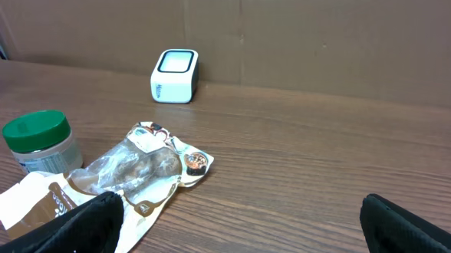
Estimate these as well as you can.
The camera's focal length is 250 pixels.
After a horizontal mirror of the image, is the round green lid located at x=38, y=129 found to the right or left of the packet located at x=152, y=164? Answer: Right.
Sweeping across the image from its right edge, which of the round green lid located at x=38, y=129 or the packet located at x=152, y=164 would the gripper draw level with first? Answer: The packet.
